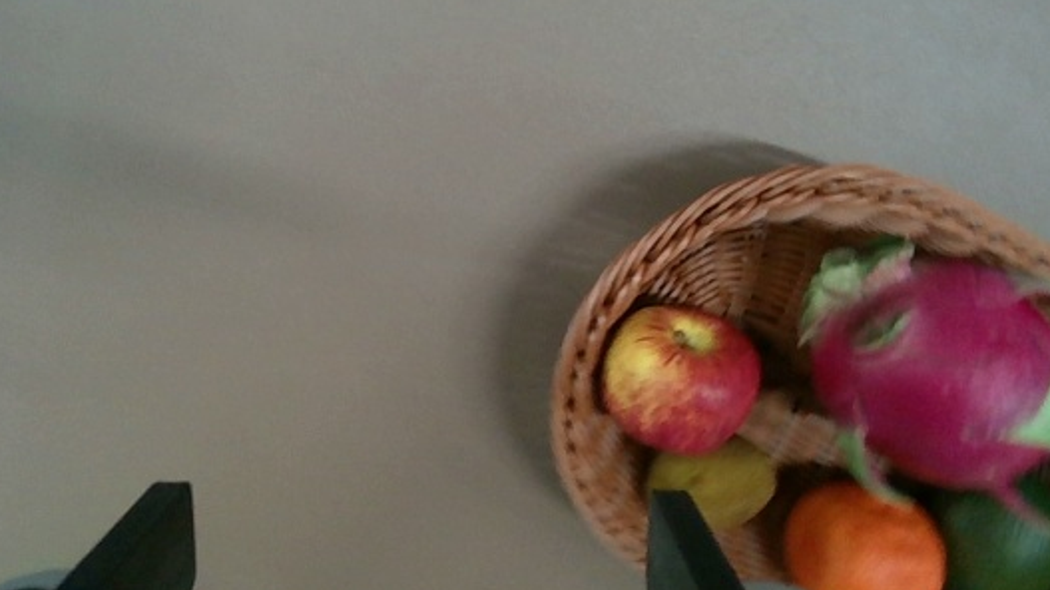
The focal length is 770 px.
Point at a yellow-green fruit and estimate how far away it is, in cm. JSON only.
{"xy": [732, 481], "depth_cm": 38.8}
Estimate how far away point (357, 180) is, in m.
0.415
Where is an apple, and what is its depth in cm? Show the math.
Location: (684, 367)
Opposite edges: (606, 351), (749, 406)
Size in pixels = √((749 - 606)² + (406 - 351)²) = 153 px
Actual size ≈ 7.0 cm
Depth = focal length · actual size / size in pixels = 770 · 7.0 / 153 = 35.2 cm
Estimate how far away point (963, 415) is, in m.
0.333
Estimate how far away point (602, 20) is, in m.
0.387
